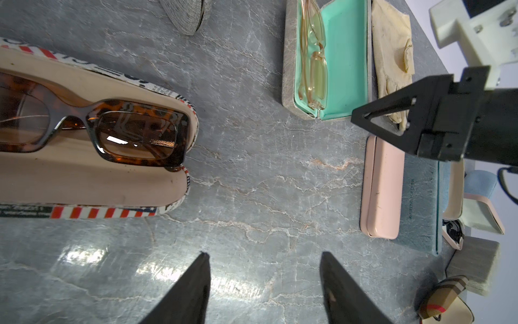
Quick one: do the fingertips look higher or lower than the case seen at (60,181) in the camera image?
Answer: Lower
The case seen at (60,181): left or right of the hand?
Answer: Left
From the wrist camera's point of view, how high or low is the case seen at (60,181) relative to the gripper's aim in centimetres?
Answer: Up by 2.0 centimeters
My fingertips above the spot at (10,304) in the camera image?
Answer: Yes
